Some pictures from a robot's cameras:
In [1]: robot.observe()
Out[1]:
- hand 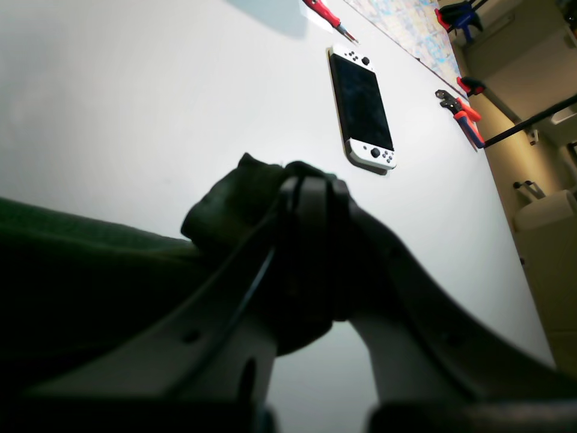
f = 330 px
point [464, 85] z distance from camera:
97 centimeters
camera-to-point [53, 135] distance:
30 centimeters
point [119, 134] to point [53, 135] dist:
5 centimeters
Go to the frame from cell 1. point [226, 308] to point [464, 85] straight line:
115 centimeters
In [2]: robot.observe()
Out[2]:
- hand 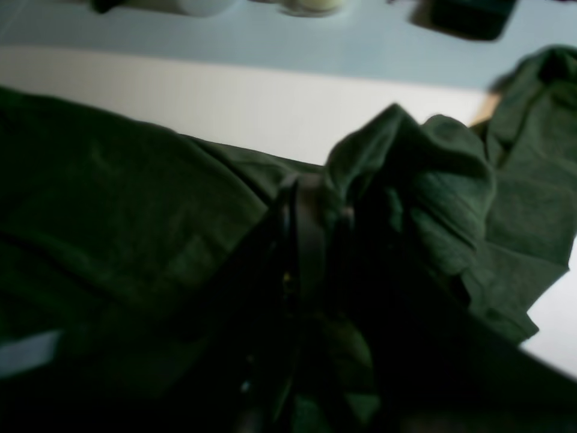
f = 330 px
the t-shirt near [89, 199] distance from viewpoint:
31 centimeters
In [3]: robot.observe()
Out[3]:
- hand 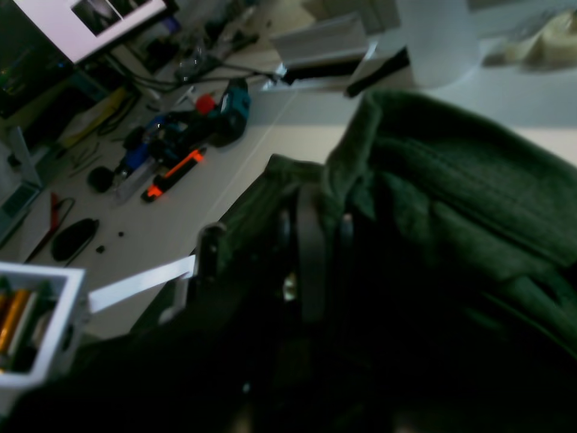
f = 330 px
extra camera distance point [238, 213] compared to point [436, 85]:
10 centimeters
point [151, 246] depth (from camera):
56 centimeters
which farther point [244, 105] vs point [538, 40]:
Point [244, 105]
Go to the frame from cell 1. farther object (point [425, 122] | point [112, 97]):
Point [425, 122]
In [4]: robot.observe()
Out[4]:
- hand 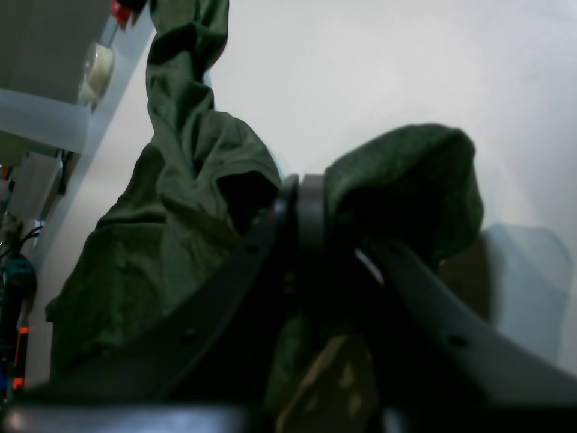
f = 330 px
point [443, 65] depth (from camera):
14 centimeters
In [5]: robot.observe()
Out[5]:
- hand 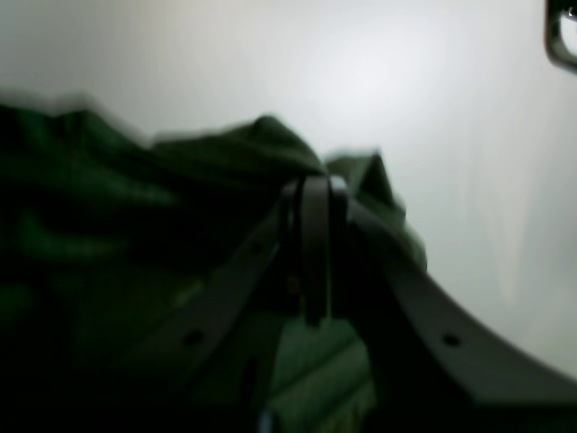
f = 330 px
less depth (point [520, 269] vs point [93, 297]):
Point [93, 297]
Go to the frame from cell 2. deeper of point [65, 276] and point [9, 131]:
Point [9, 131]
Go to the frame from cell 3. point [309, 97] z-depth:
54 centimeters
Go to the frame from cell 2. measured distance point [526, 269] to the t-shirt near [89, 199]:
36 centimeters
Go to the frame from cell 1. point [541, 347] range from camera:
66 centimeters
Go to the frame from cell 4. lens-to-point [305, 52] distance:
20 centimeters
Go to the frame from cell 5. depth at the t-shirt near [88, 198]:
14 centimeters
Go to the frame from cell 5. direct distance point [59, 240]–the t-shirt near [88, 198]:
2 centimeters
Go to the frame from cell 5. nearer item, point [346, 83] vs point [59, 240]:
Point [59, 240]
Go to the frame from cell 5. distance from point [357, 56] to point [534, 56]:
22 centimeters
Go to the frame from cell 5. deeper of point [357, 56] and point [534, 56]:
Point [534, 56]
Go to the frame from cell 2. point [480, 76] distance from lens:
29 centimeters
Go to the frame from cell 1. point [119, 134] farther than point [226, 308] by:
26 centimeters
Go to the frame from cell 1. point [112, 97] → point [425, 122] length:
63 centimeters
